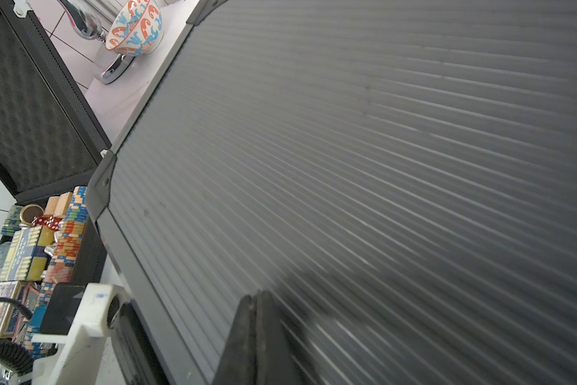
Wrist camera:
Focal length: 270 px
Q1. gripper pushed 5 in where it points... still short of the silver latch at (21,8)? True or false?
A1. true

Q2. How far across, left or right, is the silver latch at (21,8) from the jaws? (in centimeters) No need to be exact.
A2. left 28

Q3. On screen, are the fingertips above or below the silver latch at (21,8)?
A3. below

